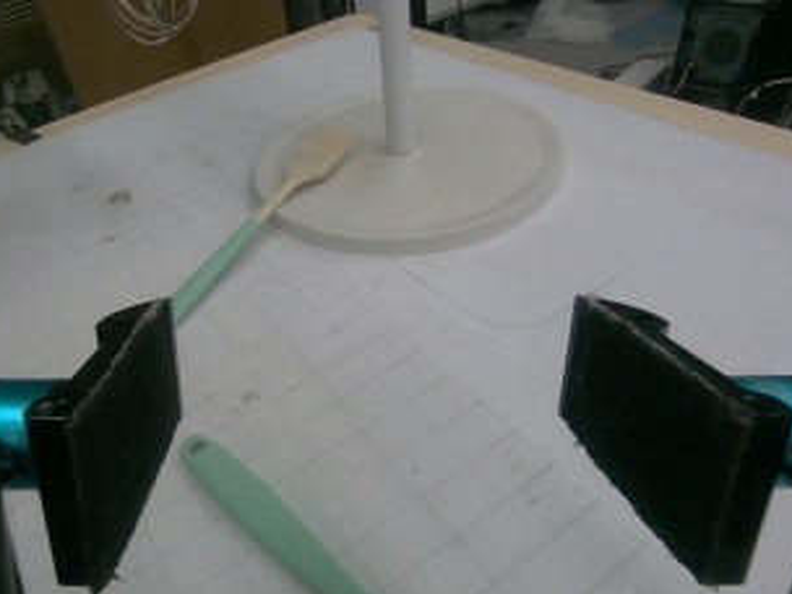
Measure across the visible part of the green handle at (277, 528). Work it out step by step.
Actual span ≈ 1.6 cm
Opposite edges: (261, 545), (292, 513)
Span in pixels = √((292 − 261)² + (545 − 513)²) = 45 px
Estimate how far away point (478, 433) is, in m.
0.231
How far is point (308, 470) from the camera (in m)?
0.230
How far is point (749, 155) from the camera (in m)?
0.342
